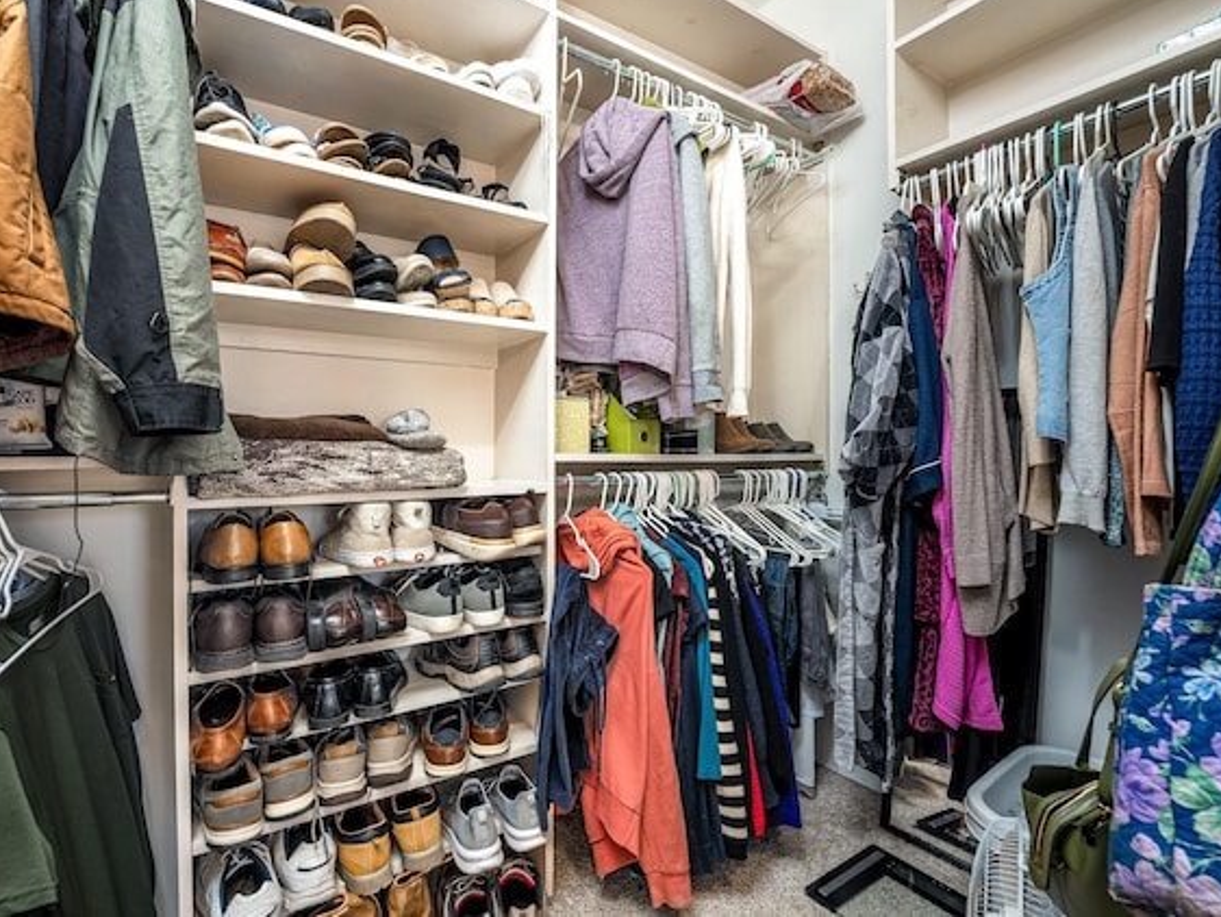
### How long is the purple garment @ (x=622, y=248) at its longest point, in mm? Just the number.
628

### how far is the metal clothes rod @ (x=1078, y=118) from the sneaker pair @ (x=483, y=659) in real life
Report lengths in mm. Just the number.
1478

